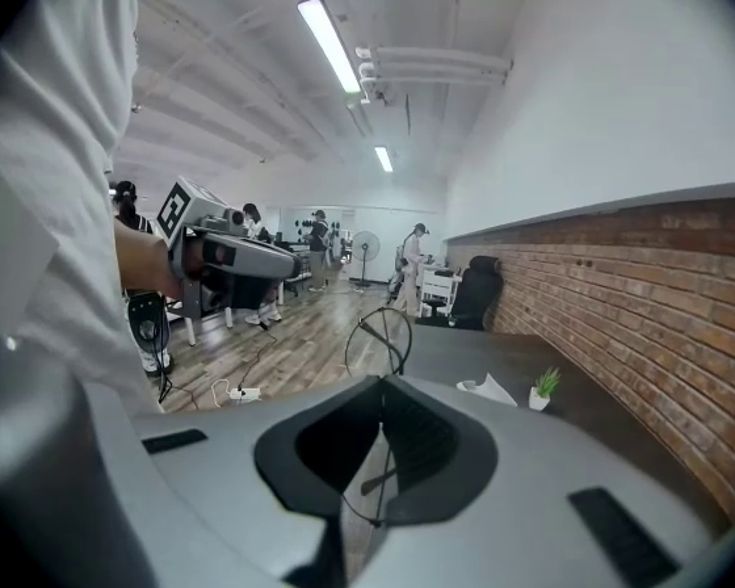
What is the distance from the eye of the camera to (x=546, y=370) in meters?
0.595

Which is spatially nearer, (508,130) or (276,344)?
(508,130)

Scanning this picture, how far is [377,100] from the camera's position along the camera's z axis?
5.558 ft

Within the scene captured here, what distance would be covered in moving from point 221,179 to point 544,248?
724.3 centimetres

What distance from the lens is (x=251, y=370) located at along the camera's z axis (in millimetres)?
1666

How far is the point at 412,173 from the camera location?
4.355 metres

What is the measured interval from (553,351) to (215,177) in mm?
7635

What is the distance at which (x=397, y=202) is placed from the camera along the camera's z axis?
4.658m

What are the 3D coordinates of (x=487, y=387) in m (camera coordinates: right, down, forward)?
(0.363, 0.296, 0.519)

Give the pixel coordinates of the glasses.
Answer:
[381, 337]

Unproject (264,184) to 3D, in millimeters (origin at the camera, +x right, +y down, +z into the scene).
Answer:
(-2868, -2939, 4642)

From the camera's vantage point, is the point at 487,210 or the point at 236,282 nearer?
the point at 236,282

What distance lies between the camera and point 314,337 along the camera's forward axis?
2.444 metres

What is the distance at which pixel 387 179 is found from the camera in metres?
4.485

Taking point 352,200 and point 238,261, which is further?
point 352,200

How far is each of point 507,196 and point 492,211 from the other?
1.046ft

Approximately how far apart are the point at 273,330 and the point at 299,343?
20.38 inches

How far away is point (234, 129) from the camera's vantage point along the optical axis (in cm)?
278.9
